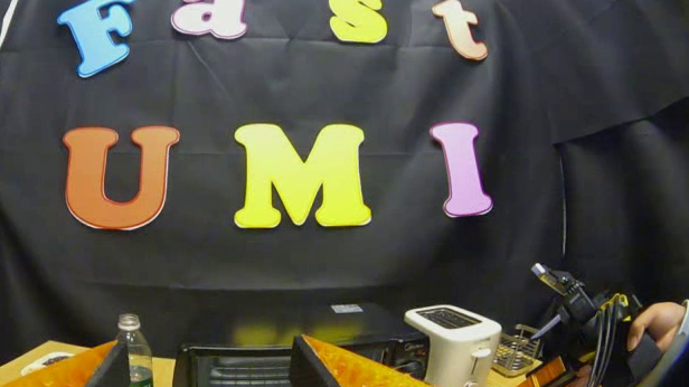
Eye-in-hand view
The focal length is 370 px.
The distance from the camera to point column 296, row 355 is 140 millimeters.
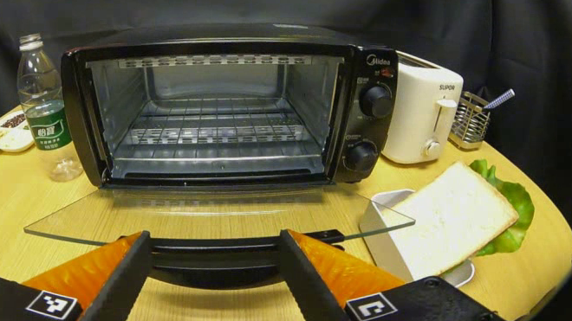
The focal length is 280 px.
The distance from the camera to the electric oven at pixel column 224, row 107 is 433 millimeters.
